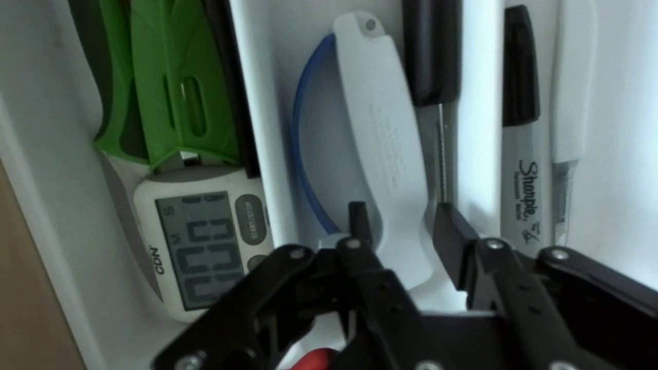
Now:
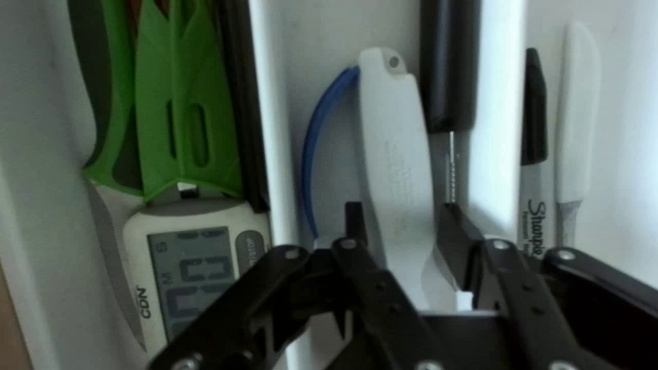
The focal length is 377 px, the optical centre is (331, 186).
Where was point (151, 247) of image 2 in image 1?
[160, 211]
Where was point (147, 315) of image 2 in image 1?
[161, 272]
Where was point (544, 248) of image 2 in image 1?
[537, 211]
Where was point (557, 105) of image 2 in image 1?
[553, 62]
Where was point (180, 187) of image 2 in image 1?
[183, 155]
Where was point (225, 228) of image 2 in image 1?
[225, 192]
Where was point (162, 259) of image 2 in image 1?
[170, 221]
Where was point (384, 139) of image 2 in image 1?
[370, 104]
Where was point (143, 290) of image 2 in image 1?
[155, 249]
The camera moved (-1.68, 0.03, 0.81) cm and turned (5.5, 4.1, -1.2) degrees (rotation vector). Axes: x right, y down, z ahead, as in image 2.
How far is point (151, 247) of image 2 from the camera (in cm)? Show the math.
In image 1: (160, 211)
Lens distortion: small
Corrected for the turn = (160, 211) rotated by (-5.5, -4.1, 1.2) degrees = (123, 245)
Disparity in x = 123 - 151 = -28 px
Pixels from centre = 123 - 331 = -208 px
Depth = (focal length * move right - pixels from centre * move ahead) / disparity = (377 * (-1.68) - (-208) * 0.81) / (-28) = (-633.36 - (-168.48)) / (-28) = -464.88 / (-28) = 16.6 cm
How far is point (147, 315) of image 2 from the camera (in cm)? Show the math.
In image 1: (161, 272)
Lens distortion: small
Corrected for the turn = (161, 272) rotated by (-5.5, -4.1, 1.2) degrees = (120, 311)
Disparity in x = 120 - 147 = -27 px
Pixels from centre = 120 - 331 = -211 px
Depth = (focal length * move right - pixels from centre * move ahead) / disparity = (377 * (-1.68) - (-211) * 0.81) / (-27) = (-633.36 - (-170.91)) / (-27) = -462.45 / (-27) = 17.1 cm
